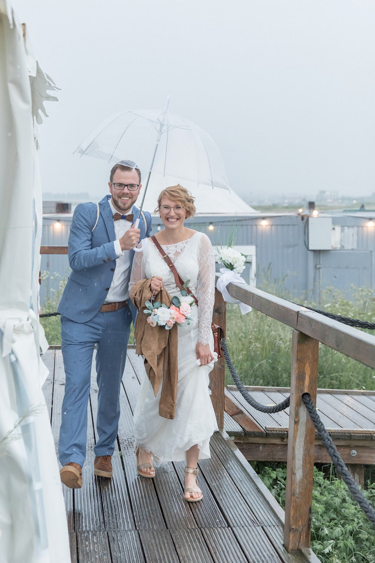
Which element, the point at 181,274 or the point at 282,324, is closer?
the point at 181,274

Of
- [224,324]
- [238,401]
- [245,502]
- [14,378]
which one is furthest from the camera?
[238,401]

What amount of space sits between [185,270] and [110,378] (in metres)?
0.80

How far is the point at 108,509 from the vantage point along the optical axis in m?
3.12

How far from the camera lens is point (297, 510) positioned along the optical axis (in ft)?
8.85

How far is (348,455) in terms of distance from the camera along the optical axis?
486 centimetres

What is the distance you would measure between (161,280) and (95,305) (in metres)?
0.41

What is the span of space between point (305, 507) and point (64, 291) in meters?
1.78

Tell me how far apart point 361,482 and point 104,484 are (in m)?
2.68

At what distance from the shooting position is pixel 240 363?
6.65 m

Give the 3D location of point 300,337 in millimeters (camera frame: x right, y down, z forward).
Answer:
(512, 255, 2625)

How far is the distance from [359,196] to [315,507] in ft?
196

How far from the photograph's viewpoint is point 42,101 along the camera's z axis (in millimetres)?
2047

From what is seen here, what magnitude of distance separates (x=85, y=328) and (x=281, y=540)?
1.52 meters

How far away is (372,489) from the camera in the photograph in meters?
5.14

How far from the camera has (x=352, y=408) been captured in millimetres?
5504

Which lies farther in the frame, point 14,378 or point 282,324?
point 282,324

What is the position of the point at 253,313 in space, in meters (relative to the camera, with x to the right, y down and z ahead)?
(0.97, 0.47, 8.45)

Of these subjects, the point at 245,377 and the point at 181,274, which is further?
the point at 245,377

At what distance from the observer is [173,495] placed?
131 inches

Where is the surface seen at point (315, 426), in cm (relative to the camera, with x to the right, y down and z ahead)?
(57, 64, 256)

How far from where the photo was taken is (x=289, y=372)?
6547mm

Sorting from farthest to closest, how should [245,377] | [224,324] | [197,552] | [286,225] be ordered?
[286,225], [245,377], [224,324], [197,552]
